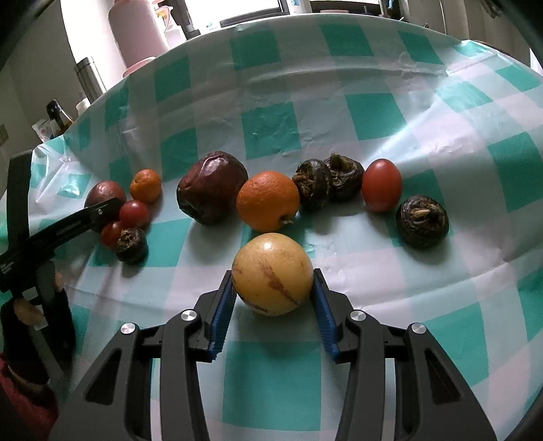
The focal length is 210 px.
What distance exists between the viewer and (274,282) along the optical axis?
0.317ft

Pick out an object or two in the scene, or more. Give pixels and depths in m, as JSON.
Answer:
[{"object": "cloth", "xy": [373, 115], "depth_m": 0.180}]

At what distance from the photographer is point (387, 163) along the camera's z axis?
13.8 centimetres

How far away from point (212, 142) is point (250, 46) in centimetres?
13.4

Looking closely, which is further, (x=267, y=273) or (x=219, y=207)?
(x=219, y=207)

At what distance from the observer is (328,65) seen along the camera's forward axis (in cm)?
18.1

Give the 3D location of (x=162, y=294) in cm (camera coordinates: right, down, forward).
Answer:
(-9.3, 5.9, 15.0)

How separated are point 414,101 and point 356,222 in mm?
161

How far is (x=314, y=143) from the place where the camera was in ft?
0.642

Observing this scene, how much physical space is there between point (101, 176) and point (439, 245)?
0.440 metres

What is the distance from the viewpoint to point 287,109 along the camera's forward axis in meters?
0.198

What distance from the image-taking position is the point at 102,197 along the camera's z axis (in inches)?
7.40

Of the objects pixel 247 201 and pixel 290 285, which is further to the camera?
pixel 247 201

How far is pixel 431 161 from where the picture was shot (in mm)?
128

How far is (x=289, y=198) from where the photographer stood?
144mm

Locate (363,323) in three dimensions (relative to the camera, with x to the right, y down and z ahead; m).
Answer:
(0.036, 0.039, 0.070)

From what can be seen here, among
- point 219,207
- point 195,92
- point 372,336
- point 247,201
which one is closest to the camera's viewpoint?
point 372,336

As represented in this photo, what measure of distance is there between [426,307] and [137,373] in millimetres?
154
